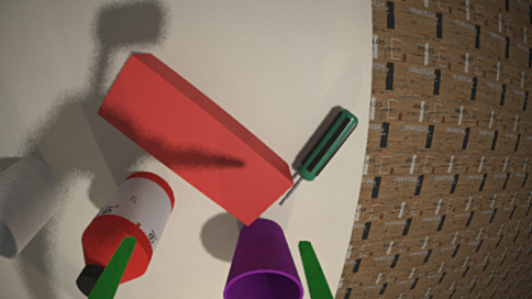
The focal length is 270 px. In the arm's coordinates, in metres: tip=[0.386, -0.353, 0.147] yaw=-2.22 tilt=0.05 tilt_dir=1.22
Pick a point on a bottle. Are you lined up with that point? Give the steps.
Bottle: at (122, 219)
Spot straight below the gripper: (229, 165)
Gap right in the picture ~ -0.083 m
Gap up in the picture ~ -0.030 m
Picture right, in the arm's axes = (cos(yaw), sin(yaw)) = (cos(-2.22), sin(-2.22)) = (-0.605, -0.797)
Picture up, in the arm's axes = (-sin(yaw), cos(yaw)) = (0.797, -0.605)
Move = gap right * picture right + gap up * picture up = -0.083 * (-0.605, -0.797) + (-0.030) * (0.797, -0.605) = (0.026, 0.084) m
New position = tip + move = (0.386, -0.353) + (0.026, 0.084) = (0.412, -0.269) m
Length of the move = sqrt(0.026**2 + 0.084**2) = 0.088 m
Lined up (within 0.02 m)? 0.088 >= 0.02, so no
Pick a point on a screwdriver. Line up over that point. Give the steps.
Screwdriver: at (324, 148)
Spot straight below the gripper: (229, 165)
Gap right in the picture ~ 0.084 m
Gap up in the picture ~ 0.011 m
Picture right, in the arm's axes = (cos(yaw), sin(yaw)) = (cos(-2.22), sin(-2.22)) = (-0.605, -0.797)
Picture up, in the arm's axes = (-sin(yaw), cos(yaw)) = (0.797, -0.605)
Move = gap right * picture right + gap up * picture up = 0.084 * (-0.605, -0.797) + 0.011 * (0.797, -0.605) = (-0.042, -0.074) m
New position = tip + move = (0.386, -0.353) + (-0.042, -0.074) = (0.344, -0.427) m
Length of the move = sqrt((-0.042)**2 + (-0.074)**2) = 0.085 m
Lined up already (within 0.02 m)? 0.085 >= 0.02, so no
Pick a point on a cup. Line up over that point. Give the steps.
Cup: at (263, 288)
Spot straight below the gripper: (229, 165)
Gap right in the picture ~ 0.037 m
Gap up in the picture ~ -0.136 m
Picture right, in the arm's axes = (cos(yaw), sin(yaw)) = (cos(-2.22), sin(-2.22)) = (-0.605, -0.797)
Picture up, in the arm's axes = (-sin(yaw), cos(yaw)) = (0.797, -0.605)
Move = gap right * picture right + gap up * picture up = 0.037 * (-0.605, -0.797) + (-0.136) * (0.797, -0.605) = (-0.131, 0.053) m
New position = tip + move = (0.386, -0.353) + (-0.131, 0.053) = (0.255, -0.300) m
Length of the move = sqrt((-0.131)**2 + 0.053**2) = 0.141 m
Lined up already (within 0.02 m)? 0.141 >= 0.02, so no
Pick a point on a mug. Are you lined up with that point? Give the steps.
Mug: at (18, 205)
Spot straight below the gripper: (229, 165)
Gap right in the picture ~ -0.222 m
Gap up in the picture ~ -0.034 m
Picture right, in the arm's axes = (cos(yaw), sin(yaw)) = (cos(-2.22), sin(-2.22)) = (-0.605, -0.797)
Picture up, in the arm's axes = (-sin(yaw), cos(yaw)) = (0.797, -0.605)
Move = gap right * picture right + gap up * picture up = -0.222 * (-0.605, -0.797) + (-0.034) * (0.797, -0.605) = (0.107, 0.198) m
New position = tip + move = (0.386, -0.353) + (0.107, 0.198) = (0.493, -0.155) m
Length of the move = sqrt(0.107**2 + 0.198**2) = 0.225 m
Lined up (within 0.02 m)? 0.225 >= 0.02, so no
